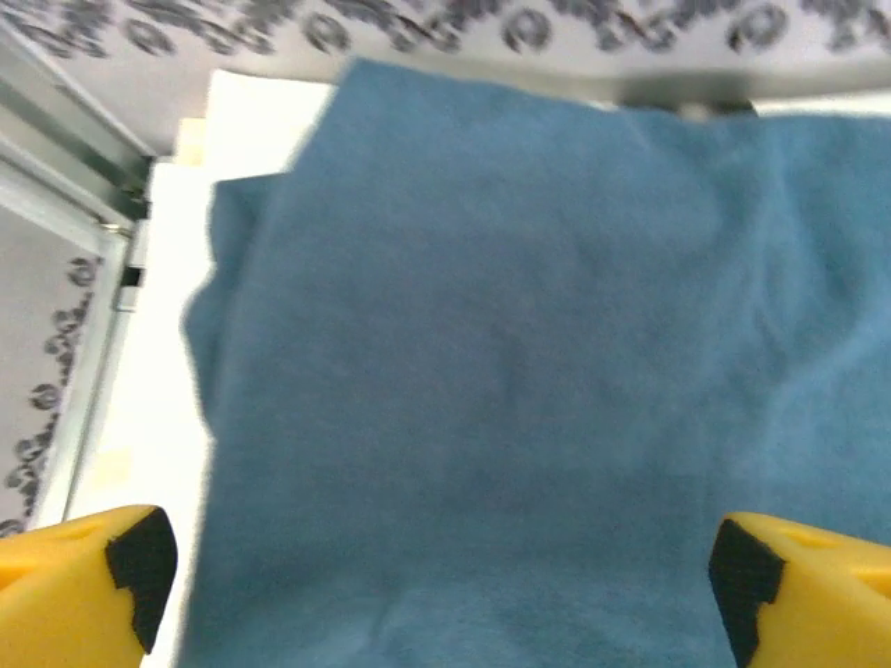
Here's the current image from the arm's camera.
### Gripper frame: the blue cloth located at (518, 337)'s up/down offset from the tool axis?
In the eye-in-hand camera, the up/down gap between the gripper's aim and the blue cloth located at (518, 337) is 0.3 centimeters up.

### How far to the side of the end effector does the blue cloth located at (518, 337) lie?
Measured left/right from the fingertips, the blue cloth located at (518, 337) sits 2.2 centimeters to the right.

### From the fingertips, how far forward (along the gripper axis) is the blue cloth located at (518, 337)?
The gripper's remaining advance to be level with the blue cloth located at (518, 337) is 7.3 centimeters.

